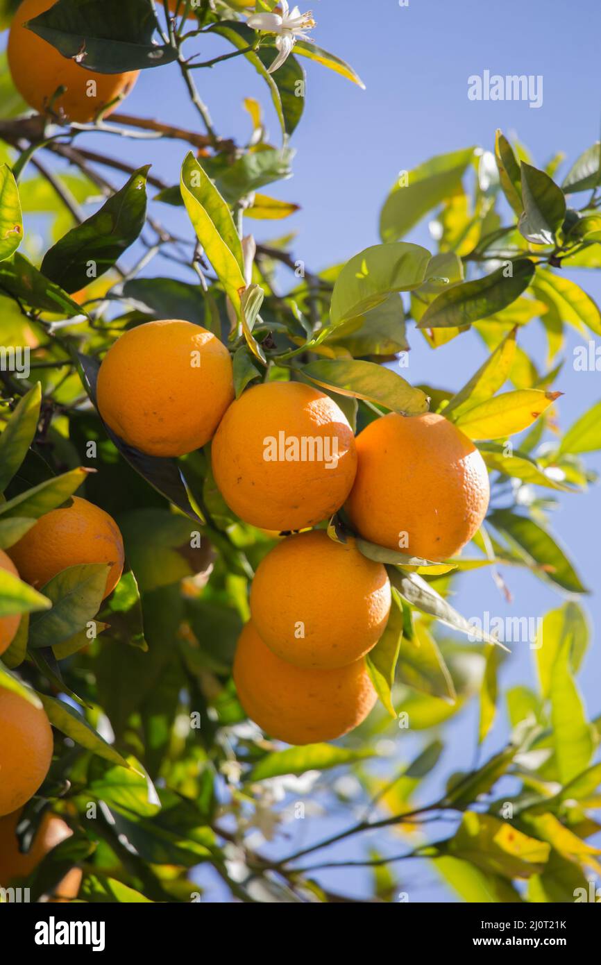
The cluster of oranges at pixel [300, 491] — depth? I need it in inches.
26.5 inches.
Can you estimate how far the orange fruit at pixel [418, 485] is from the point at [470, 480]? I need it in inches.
1.2 inches.
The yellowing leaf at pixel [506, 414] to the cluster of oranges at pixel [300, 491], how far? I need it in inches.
5.3 inches.
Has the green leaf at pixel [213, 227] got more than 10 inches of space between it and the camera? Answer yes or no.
Yes.
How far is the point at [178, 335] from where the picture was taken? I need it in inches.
27.1 inches.
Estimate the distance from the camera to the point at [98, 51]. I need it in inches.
29.8 inches.
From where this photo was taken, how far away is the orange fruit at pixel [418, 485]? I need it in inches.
26.9 inches.
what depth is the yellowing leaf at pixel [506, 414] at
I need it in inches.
29.0 inches.
